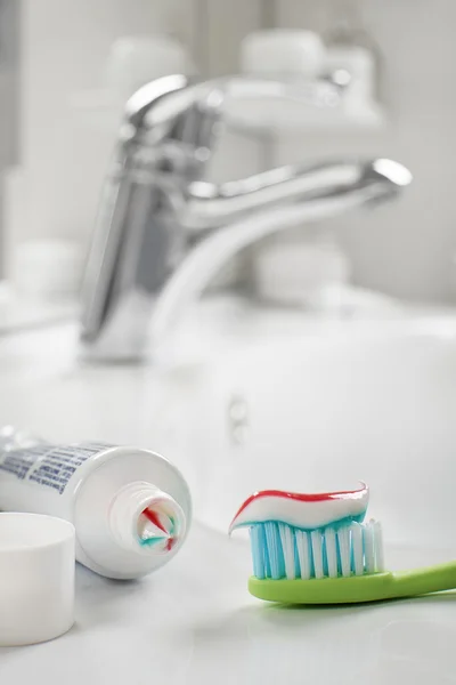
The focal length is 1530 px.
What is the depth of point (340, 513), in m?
0.356
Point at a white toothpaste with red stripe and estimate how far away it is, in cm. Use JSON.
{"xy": [303, 508], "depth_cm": 35.6}
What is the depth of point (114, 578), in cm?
37.4
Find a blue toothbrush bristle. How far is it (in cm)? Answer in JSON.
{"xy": [316, 550], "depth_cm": 35.2}
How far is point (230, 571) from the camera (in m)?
0.387
